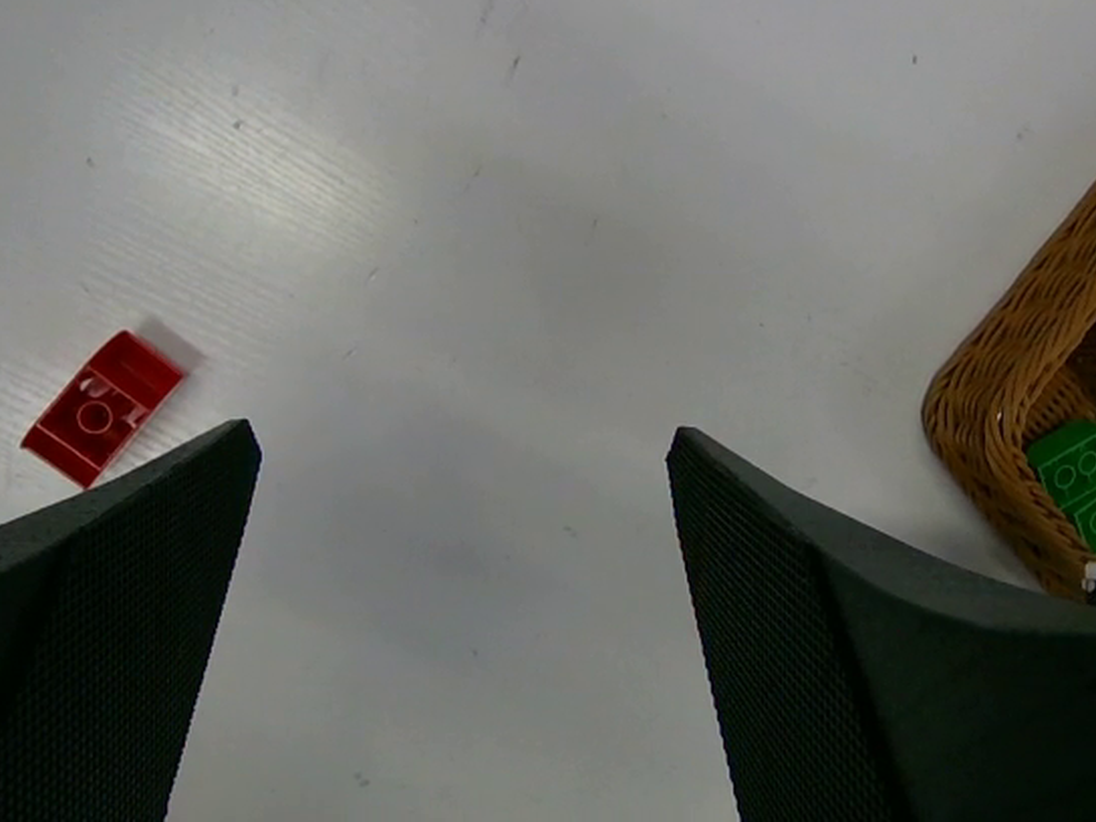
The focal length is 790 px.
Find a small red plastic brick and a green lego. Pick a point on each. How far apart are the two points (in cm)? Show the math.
Small red plastic brick: pixel (127, 377), depth ~ 31.9 cm
Green lego: pixel (1072, 460), depth ~ 42.2 cm
Gap across the image ~ 46.5 cm
Depth gap = 42.2 - 31.9 = 10.3 cm
Distance = sqrt(gap across the image**2 + depth gap**2) = sqrt(46.5**2 + 10.3**2) = 47.6 cm
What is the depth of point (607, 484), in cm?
40.2
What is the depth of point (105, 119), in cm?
34.0
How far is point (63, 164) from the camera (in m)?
0.34
